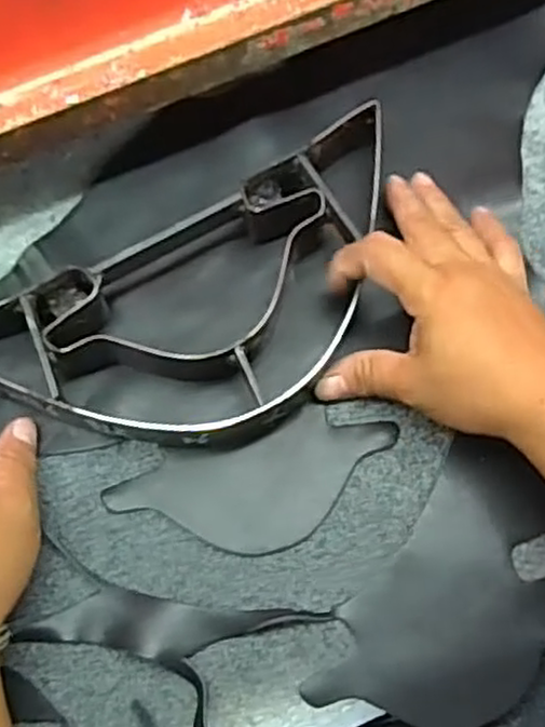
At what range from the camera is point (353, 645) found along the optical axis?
365 mm

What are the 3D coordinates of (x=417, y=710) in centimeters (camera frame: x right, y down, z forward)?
(7.3, 17.4, 35.5)

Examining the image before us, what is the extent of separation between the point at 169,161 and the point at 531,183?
210mm

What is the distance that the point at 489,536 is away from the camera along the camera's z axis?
0.386 meters

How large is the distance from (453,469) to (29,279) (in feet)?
0.830

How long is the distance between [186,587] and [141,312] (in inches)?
5.97

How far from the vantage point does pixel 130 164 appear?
0.476 m

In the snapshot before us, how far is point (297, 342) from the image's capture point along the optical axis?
438 mm

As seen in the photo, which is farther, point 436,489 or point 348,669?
point 436,489

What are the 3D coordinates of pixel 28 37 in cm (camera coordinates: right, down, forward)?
(-11.1, -14.3, 38.6)

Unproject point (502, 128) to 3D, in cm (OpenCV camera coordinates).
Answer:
(13.4, -13.0, 47.6)

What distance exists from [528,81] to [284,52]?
0.154 metres

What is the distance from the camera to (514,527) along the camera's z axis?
1.272ft

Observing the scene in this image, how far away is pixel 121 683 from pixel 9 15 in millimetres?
310

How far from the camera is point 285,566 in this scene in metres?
0.381

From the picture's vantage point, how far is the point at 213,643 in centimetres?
36.3

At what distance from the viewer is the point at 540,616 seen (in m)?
0.370

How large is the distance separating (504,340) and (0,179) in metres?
0.296

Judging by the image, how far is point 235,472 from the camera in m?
0.401
